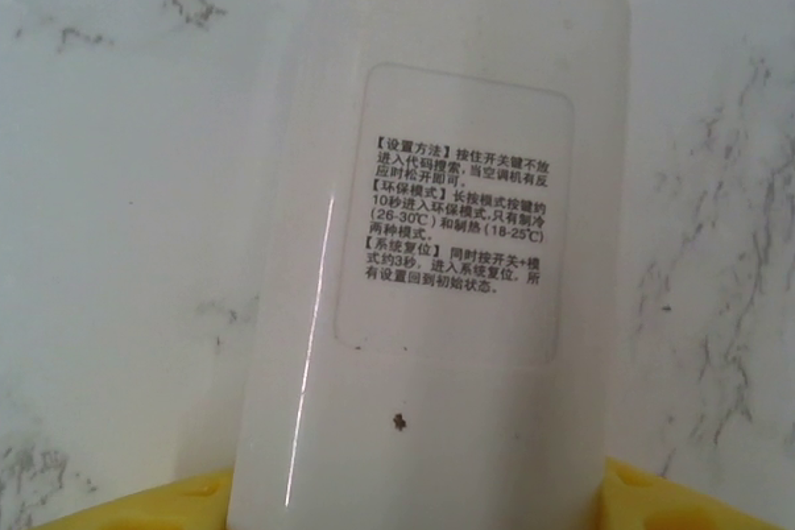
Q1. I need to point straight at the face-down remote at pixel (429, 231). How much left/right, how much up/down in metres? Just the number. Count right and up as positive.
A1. [0.003, 0.048]

